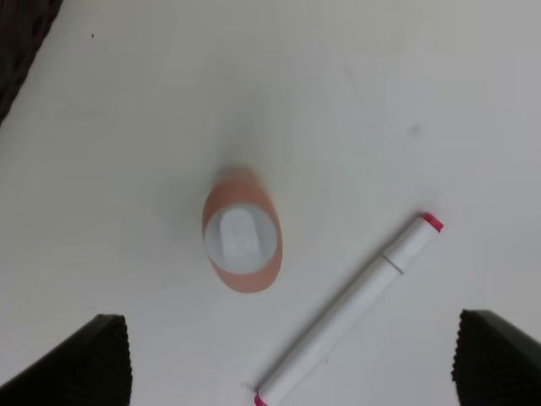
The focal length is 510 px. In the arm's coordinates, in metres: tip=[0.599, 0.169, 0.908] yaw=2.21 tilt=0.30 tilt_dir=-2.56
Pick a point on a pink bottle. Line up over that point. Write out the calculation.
Pink bottle: pixel (243, 230)
Spot straight below the gripper: (275, 229)
Gap right in the picture ~ -0.012 m
Gap up in the picture ~ 0.017 m
Picture right, in the arm's axes = (cos(yaw), sin(yaw)) = (cos(2.21), sin(2.21)) = (-0.597, 0.803)
Picture up, in the arm's axes = (-sin(yaw), cos(yaw)) = (-0.803, -0.597)
Move = gap right * picture right + gap up * picture up = -0.012 * (-0.597, 0.803) + 0.017 * (-0.803, -0.597) = (-0.006, -0.020) m
Target = tip + move = (0.599, 0.169) + (-0.006, -0.020) = (0.593, 0.149) m
Distance to move = sqrt((-0.006)**2 + (-0.020)**2) = 0.021 m
Lined up before moving (within 0.02 m)? 0.021 >= 0.02, so no
